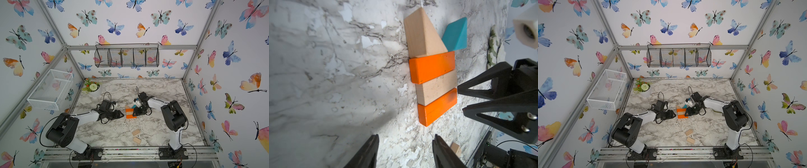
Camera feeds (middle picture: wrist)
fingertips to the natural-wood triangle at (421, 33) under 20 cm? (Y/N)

Y

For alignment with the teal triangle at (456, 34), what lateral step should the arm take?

7.4 cm to the right

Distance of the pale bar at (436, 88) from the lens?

Roughly 13.2 cm

